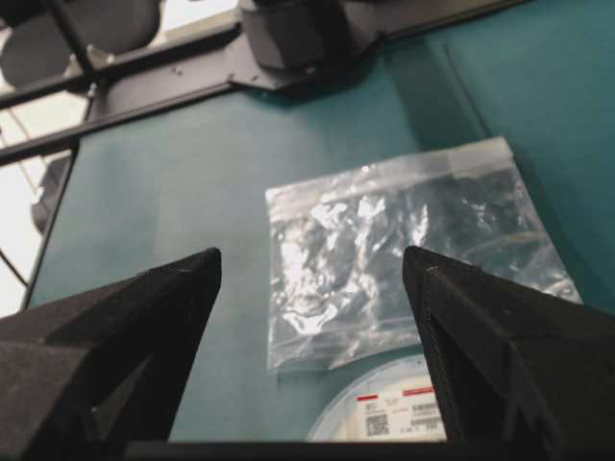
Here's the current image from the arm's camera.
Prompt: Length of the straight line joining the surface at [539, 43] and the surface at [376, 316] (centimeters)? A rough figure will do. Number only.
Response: 38

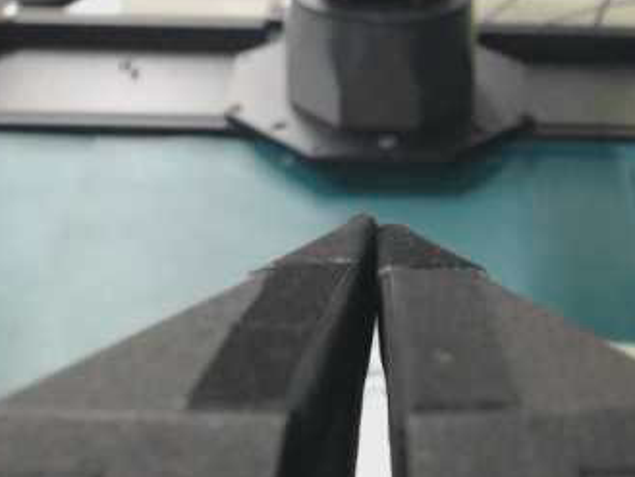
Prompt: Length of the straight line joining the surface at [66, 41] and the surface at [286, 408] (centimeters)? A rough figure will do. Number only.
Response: 84

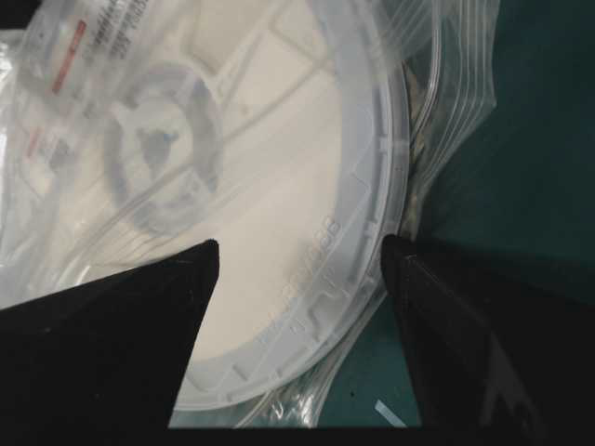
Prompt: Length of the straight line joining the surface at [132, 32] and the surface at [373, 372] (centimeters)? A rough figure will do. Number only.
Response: 14

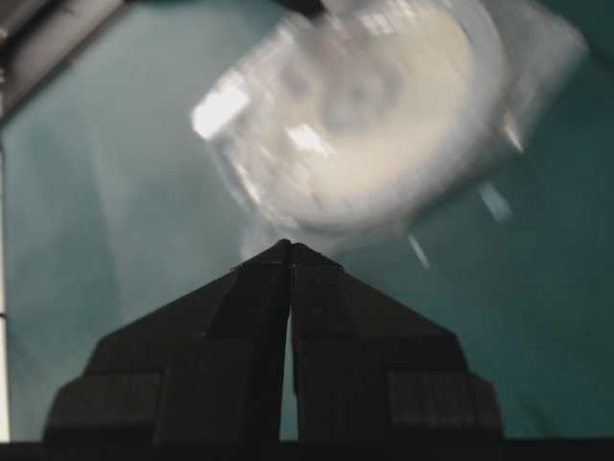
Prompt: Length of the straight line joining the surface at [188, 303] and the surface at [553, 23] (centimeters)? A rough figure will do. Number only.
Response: 30

